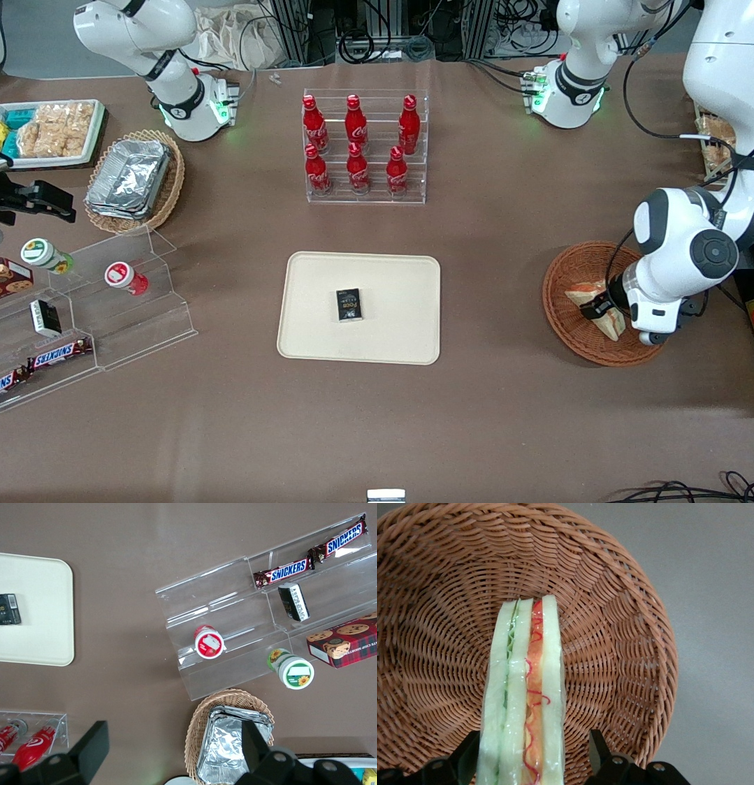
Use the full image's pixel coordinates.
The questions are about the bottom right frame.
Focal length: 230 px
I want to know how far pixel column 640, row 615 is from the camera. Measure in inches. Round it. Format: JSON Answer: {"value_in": 7}
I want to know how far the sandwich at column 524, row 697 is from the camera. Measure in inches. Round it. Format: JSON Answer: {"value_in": 6}
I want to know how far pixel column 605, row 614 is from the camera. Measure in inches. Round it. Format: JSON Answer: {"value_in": 8}
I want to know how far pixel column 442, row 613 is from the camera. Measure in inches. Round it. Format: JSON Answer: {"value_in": 8}
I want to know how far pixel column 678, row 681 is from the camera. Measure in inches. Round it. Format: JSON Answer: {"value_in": 10}
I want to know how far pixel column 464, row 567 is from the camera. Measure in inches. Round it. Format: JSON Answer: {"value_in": 8}
